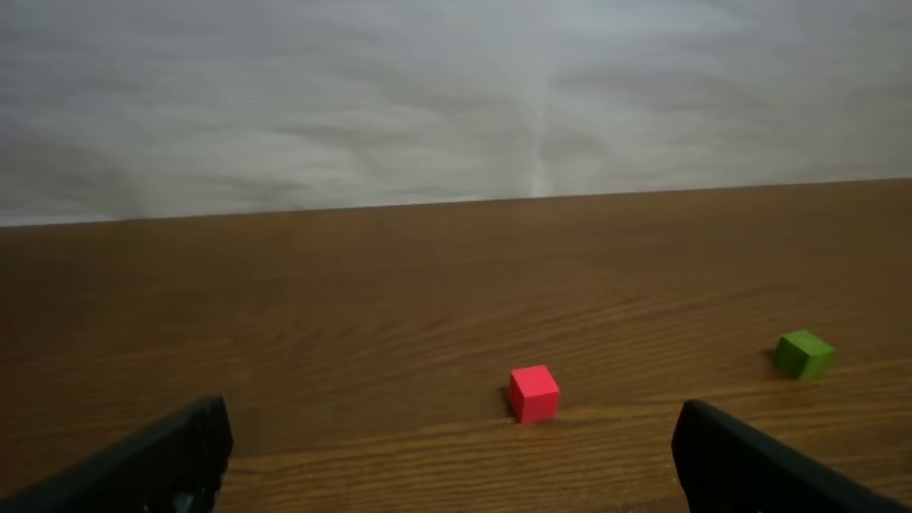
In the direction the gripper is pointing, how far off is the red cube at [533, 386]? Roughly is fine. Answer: 0.17 m along the approach axis.
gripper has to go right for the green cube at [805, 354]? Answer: yes
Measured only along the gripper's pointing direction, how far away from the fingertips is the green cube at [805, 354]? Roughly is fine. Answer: 0.22 m ahead.
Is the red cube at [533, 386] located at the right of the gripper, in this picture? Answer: yes
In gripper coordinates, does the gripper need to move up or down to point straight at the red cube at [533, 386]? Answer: In the gripper's own frame, the vertical direction toward the red cube at [533, 386] is down.
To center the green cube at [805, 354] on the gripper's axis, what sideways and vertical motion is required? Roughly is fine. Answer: The gripper should go 0.27 m right and 0.15 m down.
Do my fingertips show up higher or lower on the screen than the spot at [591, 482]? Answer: The fingertips are higher in the photo.
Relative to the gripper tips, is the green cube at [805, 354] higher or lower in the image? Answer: The green cube at [805, 354] is higher in the image.
